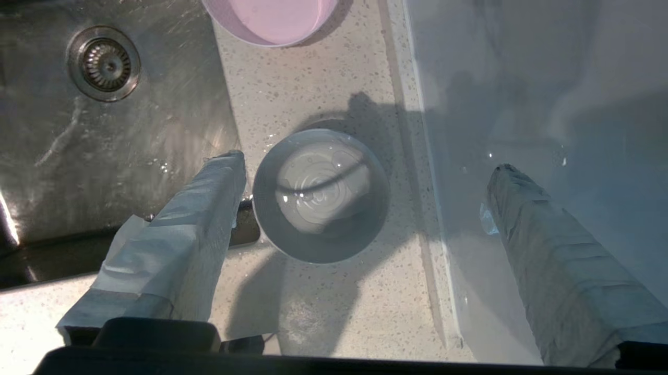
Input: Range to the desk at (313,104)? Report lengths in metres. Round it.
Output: 0.33 m
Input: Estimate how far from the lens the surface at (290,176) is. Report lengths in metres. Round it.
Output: 0.32 m
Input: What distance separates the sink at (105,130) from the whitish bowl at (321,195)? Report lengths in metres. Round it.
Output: 0.44 m
